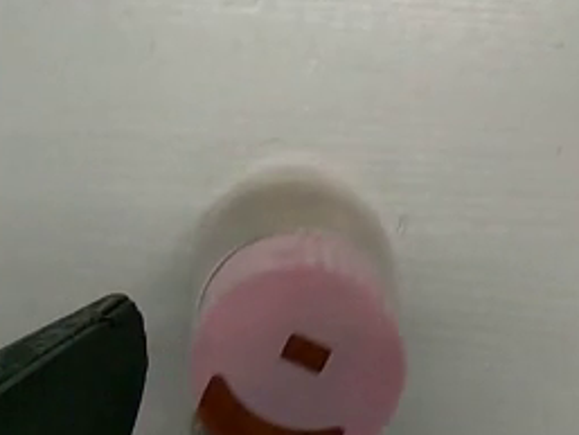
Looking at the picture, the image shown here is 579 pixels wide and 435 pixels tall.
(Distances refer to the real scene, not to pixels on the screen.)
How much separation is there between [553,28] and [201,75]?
11.4cm

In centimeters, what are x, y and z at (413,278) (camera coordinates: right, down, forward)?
(4.2, 2.0, 29.4)

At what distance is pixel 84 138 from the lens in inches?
11.29

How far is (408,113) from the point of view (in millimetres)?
285

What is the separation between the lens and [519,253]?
0.960 feet

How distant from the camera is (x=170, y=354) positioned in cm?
29.7

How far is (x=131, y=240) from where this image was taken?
292 mm

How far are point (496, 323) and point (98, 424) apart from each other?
0.190m

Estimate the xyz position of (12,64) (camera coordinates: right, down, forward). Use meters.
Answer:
(-0.083, -0.047, 0.283)

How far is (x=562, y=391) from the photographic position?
0.300 m

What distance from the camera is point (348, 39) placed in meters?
0.282

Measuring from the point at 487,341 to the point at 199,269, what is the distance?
0.327 feet

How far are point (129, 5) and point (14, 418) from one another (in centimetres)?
19.4

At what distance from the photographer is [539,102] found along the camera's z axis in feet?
0.934

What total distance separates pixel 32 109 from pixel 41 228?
0.122 feet

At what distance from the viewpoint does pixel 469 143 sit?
0.287 m

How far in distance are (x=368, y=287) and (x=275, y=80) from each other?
4.54 inches

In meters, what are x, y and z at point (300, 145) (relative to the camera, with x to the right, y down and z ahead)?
(0.004, -0.023, 0.287)
